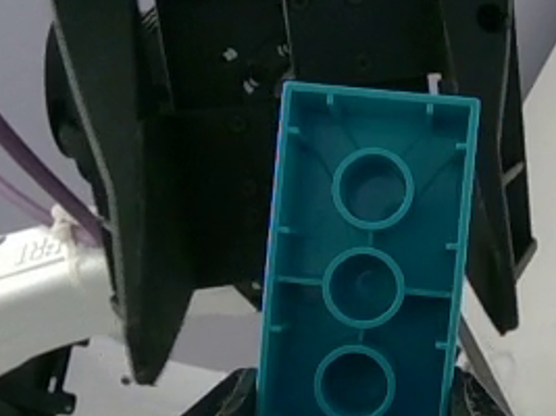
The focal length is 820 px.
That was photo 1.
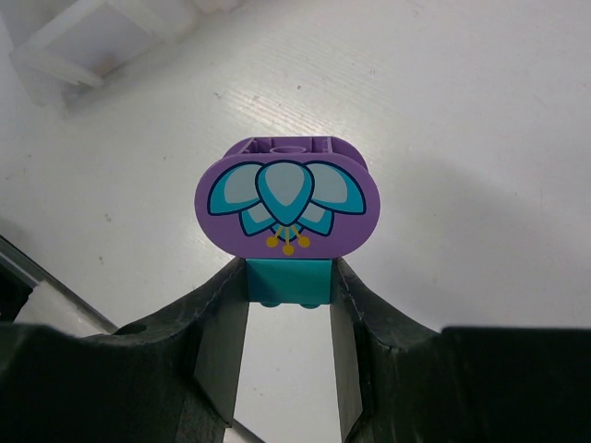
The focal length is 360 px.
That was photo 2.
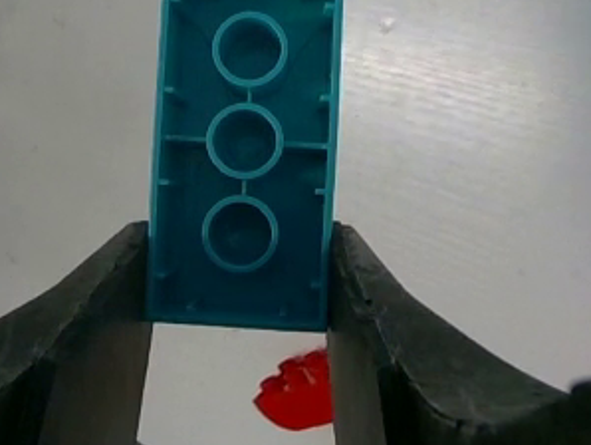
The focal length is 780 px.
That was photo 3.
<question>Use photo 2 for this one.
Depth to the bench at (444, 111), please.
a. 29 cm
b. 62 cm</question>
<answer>a.</answer>
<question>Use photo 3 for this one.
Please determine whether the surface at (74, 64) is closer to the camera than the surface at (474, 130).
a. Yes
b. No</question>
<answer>b.</answer>
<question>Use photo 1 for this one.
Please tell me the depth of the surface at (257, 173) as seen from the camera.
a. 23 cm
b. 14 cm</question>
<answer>a.</answer>
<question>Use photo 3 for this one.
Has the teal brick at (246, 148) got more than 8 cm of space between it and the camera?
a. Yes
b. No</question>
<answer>a.</answer>
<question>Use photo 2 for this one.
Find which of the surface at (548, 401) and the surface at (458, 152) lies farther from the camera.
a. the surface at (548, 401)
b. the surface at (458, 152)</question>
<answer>b.</answer>
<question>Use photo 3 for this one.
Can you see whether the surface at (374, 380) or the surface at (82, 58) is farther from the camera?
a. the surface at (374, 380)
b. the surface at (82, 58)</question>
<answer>b.</answer>
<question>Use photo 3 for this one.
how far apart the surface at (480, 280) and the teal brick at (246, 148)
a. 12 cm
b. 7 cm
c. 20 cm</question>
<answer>c.</answer>
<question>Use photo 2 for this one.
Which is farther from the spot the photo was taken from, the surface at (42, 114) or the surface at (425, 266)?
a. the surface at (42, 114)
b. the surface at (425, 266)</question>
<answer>a.</answer>
